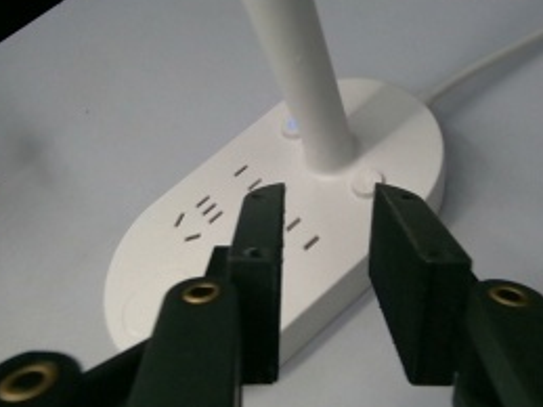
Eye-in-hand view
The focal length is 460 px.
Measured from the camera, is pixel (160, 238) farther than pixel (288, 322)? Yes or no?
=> yes
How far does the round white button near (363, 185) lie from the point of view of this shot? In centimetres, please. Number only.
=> 20.0
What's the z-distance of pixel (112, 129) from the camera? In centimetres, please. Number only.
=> 32.7
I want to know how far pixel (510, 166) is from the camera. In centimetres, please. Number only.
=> 21.8
